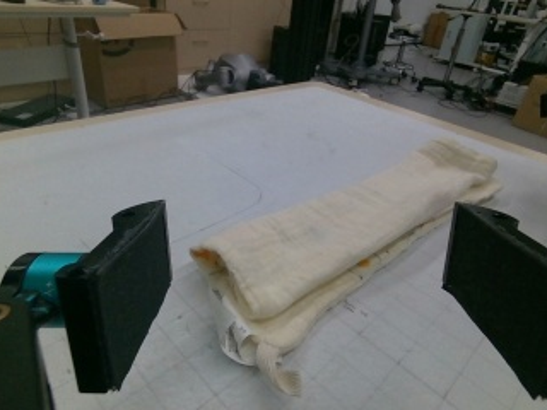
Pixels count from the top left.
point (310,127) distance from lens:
0.46 meters.
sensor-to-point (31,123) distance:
1.94 meters.
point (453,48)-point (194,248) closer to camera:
Point (194,248).
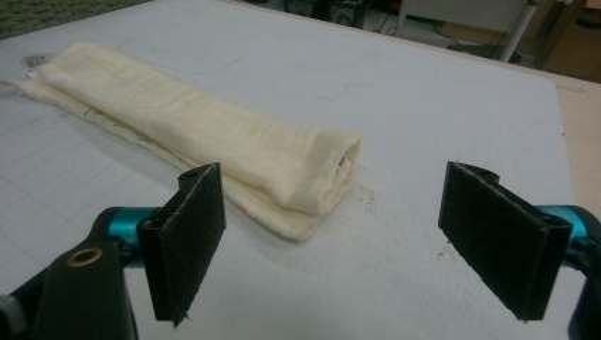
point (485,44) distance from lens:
2.06 meters.
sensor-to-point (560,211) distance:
0.07 meters.
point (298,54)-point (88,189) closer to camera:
Point (88,189).
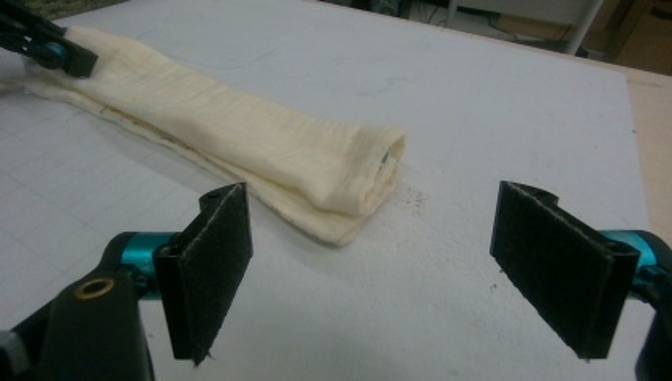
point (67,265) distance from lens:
0.17 meters.
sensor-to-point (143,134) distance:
0.24 meters.
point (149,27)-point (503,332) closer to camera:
Point (503,332).
